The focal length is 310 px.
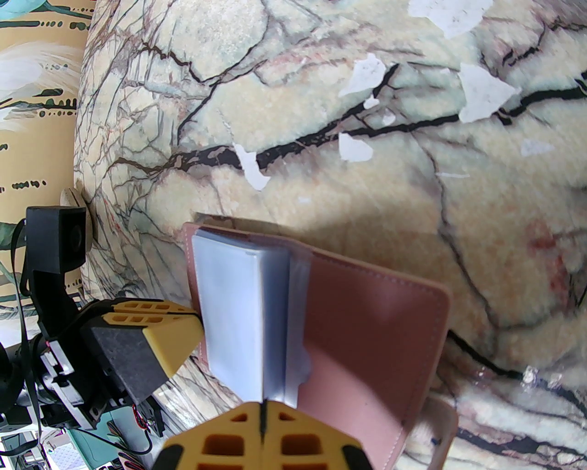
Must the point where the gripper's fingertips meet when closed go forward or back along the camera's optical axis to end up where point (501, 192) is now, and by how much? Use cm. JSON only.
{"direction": "back", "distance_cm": 1.7}

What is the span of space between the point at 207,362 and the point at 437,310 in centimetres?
17.2

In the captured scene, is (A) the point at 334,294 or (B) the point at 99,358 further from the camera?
(B) the point at 99,358

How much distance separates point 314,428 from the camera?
0.066m

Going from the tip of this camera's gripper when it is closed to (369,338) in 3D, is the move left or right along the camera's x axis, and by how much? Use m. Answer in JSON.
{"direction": "right", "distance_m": 0.034}

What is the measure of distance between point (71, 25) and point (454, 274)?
0.766 metres

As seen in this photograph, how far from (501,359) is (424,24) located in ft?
0.403

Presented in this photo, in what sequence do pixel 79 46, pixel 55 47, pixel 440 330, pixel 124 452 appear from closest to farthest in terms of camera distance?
pixel 440 330 < pixel 55 47 < pixel 79 46 < pixel 124 452

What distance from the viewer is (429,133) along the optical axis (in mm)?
88

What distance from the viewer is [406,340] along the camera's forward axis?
0.279 ft

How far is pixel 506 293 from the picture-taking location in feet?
0.245

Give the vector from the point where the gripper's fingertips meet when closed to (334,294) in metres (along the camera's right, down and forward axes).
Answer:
(0.023, -0.028, 0.020)

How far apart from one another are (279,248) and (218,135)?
0.249 ft

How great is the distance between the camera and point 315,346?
0.398 ft

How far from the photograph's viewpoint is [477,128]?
7.6 centimetres

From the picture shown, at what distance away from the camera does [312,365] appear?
12.4cm

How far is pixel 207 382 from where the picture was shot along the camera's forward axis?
214mm

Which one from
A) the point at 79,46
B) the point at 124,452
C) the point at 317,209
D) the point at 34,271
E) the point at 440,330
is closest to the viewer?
the point at 440,330

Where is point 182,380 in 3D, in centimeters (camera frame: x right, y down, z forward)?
(-7.5, 12.9, 24.9)

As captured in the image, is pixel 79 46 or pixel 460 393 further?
pixel 79 46

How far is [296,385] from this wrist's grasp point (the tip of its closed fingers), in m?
0.051

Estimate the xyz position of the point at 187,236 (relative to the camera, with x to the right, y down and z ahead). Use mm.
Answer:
(-50, -1, 198)

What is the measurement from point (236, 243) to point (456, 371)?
0.113 meters

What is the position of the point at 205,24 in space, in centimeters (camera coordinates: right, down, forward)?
(-3.9, -14.0, 16.2)

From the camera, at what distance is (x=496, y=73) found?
2.55 inches

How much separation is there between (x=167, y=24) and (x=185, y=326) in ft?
0.763

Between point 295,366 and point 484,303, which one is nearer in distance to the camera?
point 484,303
